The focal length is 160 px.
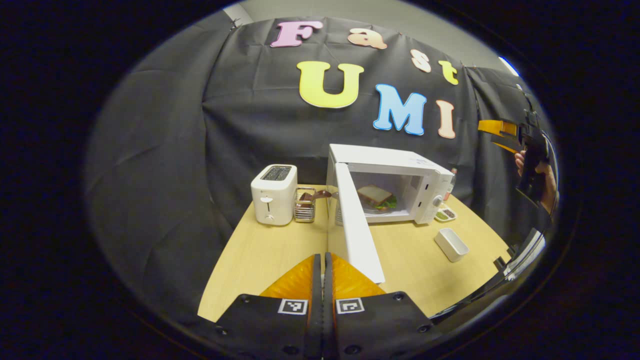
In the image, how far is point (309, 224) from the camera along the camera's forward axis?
1.921 ft

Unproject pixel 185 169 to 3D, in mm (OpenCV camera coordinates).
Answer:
(-617, -76, 537)

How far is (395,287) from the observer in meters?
0.32

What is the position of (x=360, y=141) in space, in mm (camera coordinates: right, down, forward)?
(223, -264, 834)

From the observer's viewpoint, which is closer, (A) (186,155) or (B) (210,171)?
(A) (186,155)

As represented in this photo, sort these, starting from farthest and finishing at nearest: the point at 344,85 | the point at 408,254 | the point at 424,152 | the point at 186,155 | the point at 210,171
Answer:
the point at 424,152 > the point at 210,171 > the point at 344,85 > the point at 186,155 > the point at 408,254

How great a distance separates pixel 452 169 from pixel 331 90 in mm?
815

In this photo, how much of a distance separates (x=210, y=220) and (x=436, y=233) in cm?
117.0

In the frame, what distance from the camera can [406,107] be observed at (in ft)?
2.51

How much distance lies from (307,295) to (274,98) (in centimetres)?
84.8

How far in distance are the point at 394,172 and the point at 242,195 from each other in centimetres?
82.7

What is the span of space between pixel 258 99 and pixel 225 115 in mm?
195

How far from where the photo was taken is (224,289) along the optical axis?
269 mm

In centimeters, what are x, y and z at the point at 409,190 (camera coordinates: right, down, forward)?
(38.1, 3.1, 60.1)

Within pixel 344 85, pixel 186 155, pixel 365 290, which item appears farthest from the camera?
pixel 344 85

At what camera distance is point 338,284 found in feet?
0.29

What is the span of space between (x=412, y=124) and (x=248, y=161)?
3.301ft

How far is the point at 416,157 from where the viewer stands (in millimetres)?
606

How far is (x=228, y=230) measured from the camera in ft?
3.14

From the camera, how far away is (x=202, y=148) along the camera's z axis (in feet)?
2.12

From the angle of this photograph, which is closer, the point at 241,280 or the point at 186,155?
the point at 241,280

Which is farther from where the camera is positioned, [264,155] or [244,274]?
[264,155]

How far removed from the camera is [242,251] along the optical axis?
416mm
